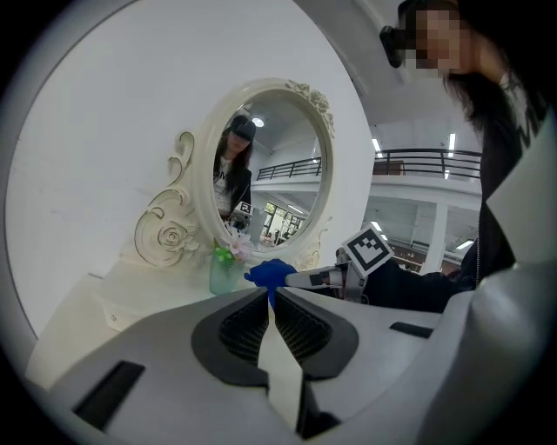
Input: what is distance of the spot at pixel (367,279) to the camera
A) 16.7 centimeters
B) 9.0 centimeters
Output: A
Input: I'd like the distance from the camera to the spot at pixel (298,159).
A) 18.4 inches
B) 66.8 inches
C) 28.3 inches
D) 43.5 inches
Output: A
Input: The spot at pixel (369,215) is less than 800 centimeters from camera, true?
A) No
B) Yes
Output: B
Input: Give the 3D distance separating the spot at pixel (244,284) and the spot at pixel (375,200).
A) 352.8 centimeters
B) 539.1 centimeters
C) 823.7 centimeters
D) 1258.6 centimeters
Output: A
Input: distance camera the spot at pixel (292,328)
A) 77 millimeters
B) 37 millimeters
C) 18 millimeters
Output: A
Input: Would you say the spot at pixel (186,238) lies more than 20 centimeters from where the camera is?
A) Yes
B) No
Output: A
